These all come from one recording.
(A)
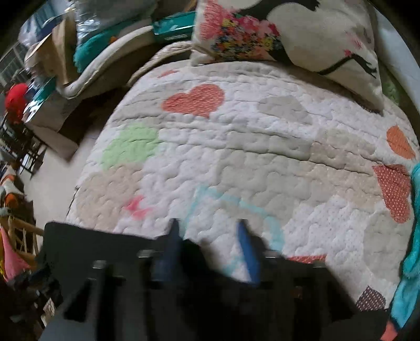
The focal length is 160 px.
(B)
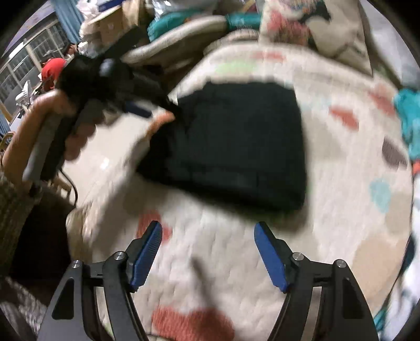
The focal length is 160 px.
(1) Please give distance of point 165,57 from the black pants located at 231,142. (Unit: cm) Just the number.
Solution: 65.7
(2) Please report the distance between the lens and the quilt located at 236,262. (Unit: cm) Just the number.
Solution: 13.4
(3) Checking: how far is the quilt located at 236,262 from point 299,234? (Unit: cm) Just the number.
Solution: 6.7
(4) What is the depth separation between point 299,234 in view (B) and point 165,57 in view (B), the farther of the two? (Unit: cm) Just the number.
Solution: 39.2
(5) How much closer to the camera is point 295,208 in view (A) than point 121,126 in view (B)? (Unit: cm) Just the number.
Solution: 80.5
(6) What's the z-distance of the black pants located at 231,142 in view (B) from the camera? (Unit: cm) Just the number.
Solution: 14.0
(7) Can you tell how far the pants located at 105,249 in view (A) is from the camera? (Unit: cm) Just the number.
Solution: 14.0
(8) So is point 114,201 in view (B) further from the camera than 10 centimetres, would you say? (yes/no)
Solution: yes
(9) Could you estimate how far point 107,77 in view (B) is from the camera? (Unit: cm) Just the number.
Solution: 10.8
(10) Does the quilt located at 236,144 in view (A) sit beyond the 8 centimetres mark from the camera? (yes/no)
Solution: yes
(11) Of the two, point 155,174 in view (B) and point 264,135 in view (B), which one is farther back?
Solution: point 155,174 in view (B)
